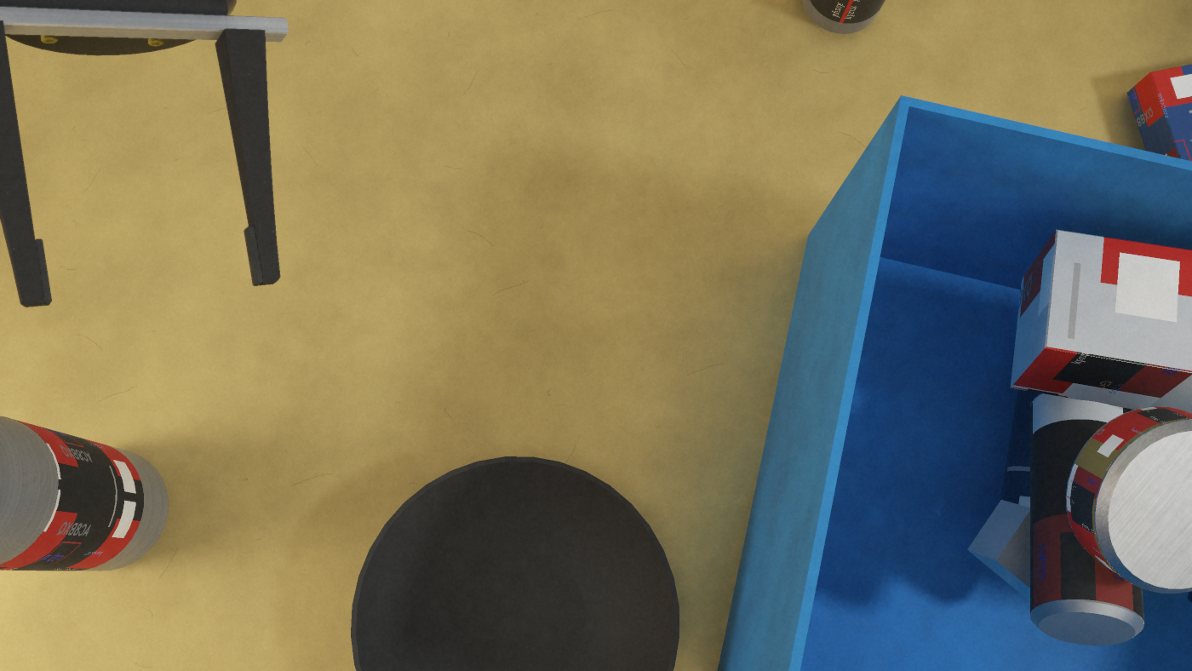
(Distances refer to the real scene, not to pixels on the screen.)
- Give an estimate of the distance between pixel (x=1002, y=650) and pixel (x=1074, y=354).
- approximately 22.9 cm
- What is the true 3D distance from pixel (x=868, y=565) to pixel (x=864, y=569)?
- approximately 0.3 cm
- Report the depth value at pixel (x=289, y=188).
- approximately 74.1 cm
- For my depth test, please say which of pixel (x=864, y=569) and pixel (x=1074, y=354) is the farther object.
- pixel (x=864, y=569)
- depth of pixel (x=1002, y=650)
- approximately 68.0 cm
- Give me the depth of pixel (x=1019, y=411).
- approximately 68.1 cm
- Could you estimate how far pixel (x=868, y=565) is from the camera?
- approximately 69.0 cm
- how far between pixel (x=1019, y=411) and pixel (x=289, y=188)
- approximately 49.2 cm
